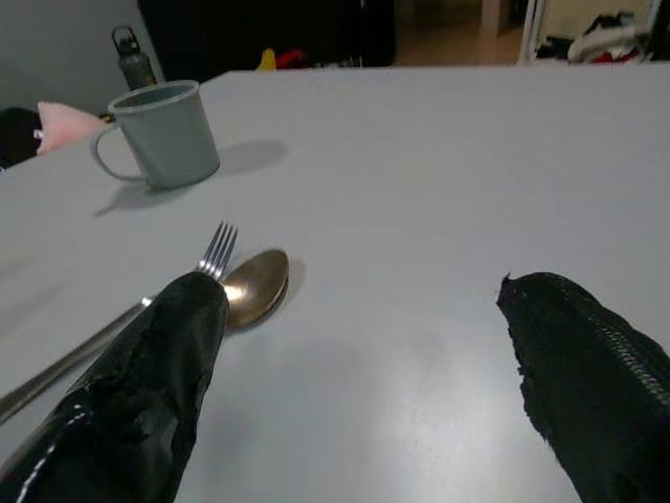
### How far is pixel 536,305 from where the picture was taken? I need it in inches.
3.4 in.

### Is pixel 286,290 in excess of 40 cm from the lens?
No.

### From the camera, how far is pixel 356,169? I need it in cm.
36.3 cm.

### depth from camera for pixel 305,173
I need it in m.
0.371 m.

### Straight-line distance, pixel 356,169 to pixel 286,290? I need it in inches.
6.1 in.

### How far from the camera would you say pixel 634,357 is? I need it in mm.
65 mm.

